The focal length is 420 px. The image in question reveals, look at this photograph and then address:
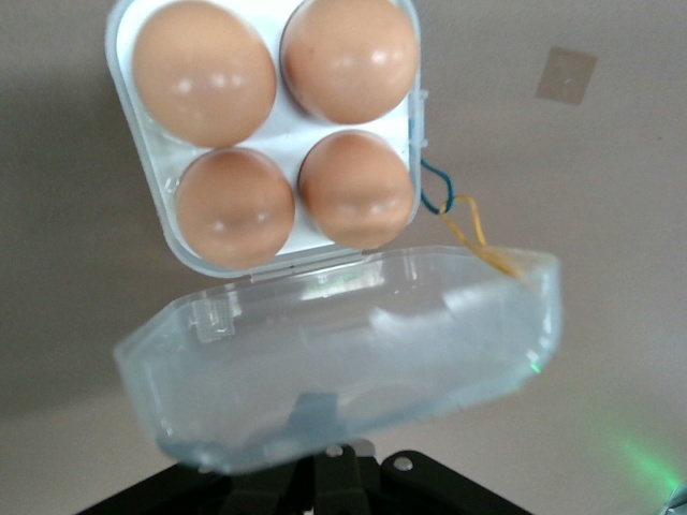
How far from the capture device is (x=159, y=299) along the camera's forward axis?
200 mm

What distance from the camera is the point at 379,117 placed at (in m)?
0.136

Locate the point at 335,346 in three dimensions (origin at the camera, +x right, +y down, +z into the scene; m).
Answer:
(-0.005, 0.038, 0.187)

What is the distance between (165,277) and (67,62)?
0.307 ft

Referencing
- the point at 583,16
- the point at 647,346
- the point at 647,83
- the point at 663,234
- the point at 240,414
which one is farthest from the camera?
the point at 647,346

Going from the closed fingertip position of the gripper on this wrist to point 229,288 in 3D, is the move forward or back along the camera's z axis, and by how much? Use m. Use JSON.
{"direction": "forward", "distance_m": 0.038}

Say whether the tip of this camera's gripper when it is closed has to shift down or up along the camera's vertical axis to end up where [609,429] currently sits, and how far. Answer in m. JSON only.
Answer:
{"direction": "down", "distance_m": 0.096}

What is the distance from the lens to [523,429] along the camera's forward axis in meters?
0.347

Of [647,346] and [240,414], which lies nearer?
[240,414]

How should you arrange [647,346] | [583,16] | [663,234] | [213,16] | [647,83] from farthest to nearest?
[647,346] > [663,234] > [647,83] > [583,16] > [213,16]

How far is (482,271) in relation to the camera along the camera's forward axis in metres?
0.231

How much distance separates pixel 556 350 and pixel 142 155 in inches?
11.78

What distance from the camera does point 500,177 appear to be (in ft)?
0.732

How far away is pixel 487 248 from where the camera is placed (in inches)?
9.47

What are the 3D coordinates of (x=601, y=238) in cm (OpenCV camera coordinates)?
(16.5, -1.5, 26.7)

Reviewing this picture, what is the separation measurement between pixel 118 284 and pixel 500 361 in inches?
7.08

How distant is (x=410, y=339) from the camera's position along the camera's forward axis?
193mm

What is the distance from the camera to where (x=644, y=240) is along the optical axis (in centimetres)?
28.0

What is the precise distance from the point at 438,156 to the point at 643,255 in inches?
7.33

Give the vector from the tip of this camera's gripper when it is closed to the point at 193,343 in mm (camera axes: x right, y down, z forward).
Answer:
(-58, -26, 21)

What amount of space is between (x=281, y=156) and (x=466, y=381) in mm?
119

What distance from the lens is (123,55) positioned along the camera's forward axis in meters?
0.125

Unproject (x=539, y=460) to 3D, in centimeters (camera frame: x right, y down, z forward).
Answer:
(17.7, 18.3, 37.9)

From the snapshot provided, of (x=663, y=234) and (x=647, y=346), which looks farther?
(x=647, y=346)

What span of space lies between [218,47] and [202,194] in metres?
0.045

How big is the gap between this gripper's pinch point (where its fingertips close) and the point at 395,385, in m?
0.032

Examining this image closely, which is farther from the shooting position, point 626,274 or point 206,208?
point 626,274
